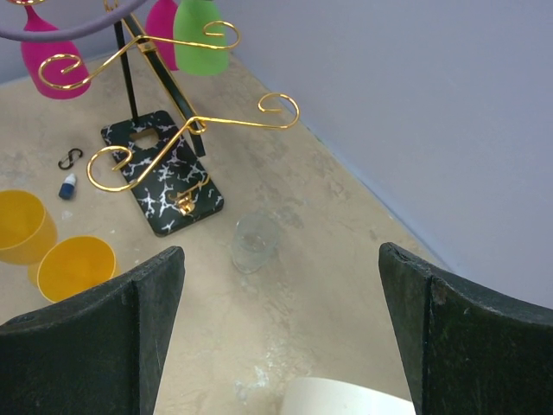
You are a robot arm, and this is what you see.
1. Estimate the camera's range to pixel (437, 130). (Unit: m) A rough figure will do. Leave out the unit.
0.59
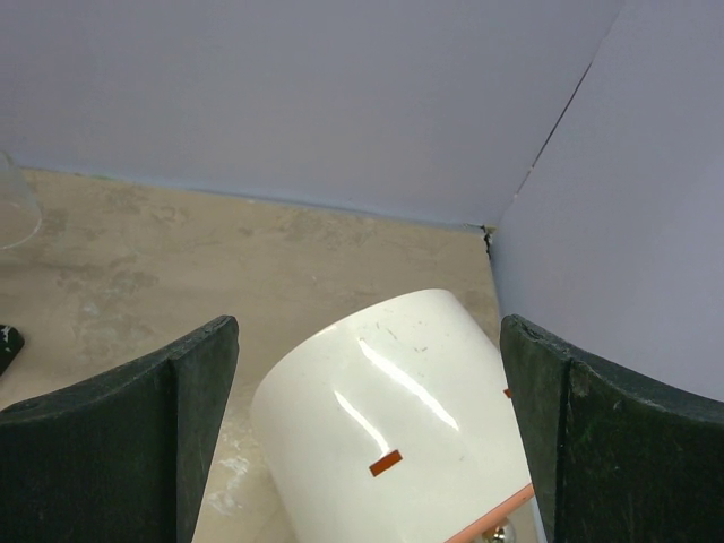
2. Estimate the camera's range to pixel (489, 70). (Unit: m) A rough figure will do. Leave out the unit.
0.60
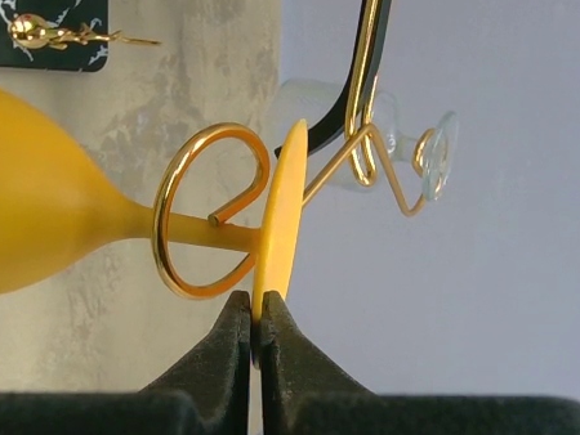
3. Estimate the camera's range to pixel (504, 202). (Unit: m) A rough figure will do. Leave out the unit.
0.60
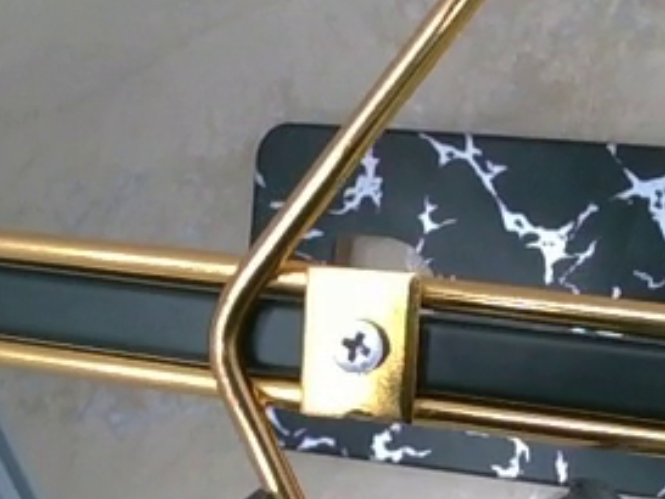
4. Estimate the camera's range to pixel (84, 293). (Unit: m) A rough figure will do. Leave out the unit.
0.14
